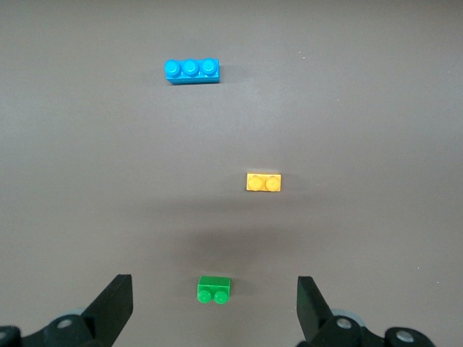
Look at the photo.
(1) Please indicate whether the yellow block at (257, 182) is to the right or left of the gripper jaws in the image.
Solution: right
(2) To get the yellow block at (257, 182) over to the blue three-stud brick at (187, 71), would it have to go right or left in the image?
Solution: left
(3) Is the green two-stud brick at (213, 287) right or left of the gripper's fingertips from this viewpoint?
Solution: left
(4) Picture-wise, is the yellow block at (257, 182) up or down from the green two-stud brick at (213, 287)?
Solution: up
(5) On the screen, which way vertically is the yellow block at (257, 182) from the blue three-stud brick at (187, 71)? Up or down?
Solution: down
